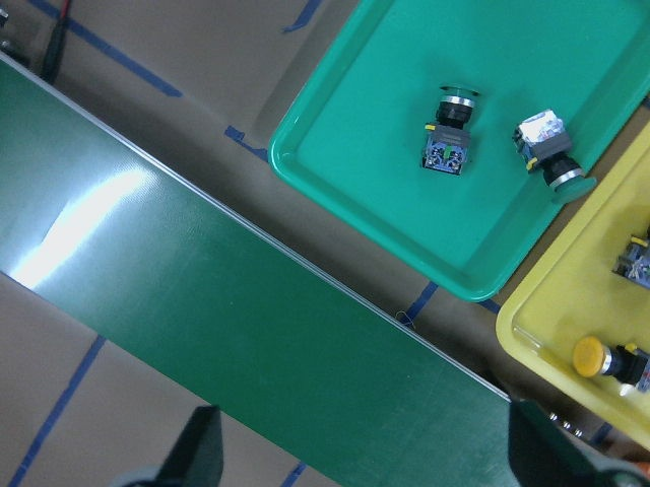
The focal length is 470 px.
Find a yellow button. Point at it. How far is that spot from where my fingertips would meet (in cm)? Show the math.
Where the fingertips would meet: at (361, 413), depth ≈ 16.0 cm
Yellow button: at (590, 352), depth ≈ 45.0 cm
Forward = object depth - fingertip depth = 45.0 - 16.0 = 29.0 cm
Right of the fingertips ≈ 24.0 cm
Down from the fingertips ≈ 4.6 cm
Total distance = √(forward² + right² + down²) = √(29.0² + 24.0² + 4.6²) = 37.9 cm
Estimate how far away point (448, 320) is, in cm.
46.8
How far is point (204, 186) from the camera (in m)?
0.454
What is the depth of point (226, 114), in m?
0.443
